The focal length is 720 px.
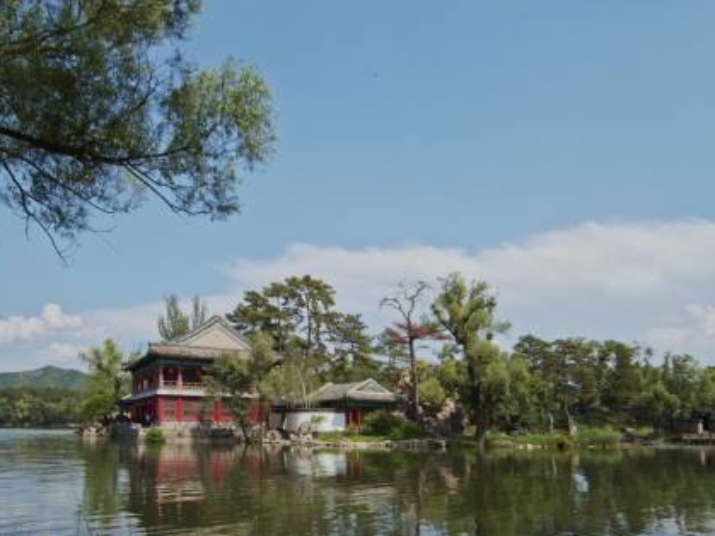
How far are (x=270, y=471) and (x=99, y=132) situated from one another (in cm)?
1522

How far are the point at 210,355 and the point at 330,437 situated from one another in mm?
10804

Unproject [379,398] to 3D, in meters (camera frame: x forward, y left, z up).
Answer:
(40.14, -1.22, -7.32)

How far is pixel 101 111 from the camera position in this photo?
6094 millimetres

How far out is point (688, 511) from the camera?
1368 cm

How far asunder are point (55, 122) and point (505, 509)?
10.6 metres

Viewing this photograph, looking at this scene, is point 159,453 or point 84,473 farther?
point 159,453

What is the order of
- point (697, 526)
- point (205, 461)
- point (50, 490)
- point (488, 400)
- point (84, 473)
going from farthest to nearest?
1. point (488, 400)
2. point (205, 461)
3. point (84, 473)
4. point (50, 490)
5. point (697, 526)

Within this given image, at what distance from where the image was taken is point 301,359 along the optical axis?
39305mm

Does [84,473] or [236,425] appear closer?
[84,473]

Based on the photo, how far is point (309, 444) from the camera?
33.0m

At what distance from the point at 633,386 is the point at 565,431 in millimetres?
6463

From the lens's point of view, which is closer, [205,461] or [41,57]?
[41,57]

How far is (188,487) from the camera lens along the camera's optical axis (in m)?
15.7

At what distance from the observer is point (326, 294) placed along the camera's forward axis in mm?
53045

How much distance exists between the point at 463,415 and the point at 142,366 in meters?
20.8

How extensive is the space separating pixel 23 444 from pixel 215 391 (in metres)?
10.6

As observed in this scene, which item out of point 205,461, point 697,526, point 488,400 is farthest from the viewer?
point 488,400

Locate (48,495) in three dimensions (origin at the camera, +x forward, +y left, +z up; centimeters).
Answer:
(1410, 624, -461)

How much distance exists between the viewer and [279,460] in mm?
24571

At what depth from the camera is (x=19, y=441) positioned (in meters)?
40.5

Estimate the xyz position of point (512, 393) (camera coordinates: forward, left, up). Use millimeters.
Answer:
(34652, -7392, -6017)

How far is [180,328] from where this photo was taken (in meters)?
55.0
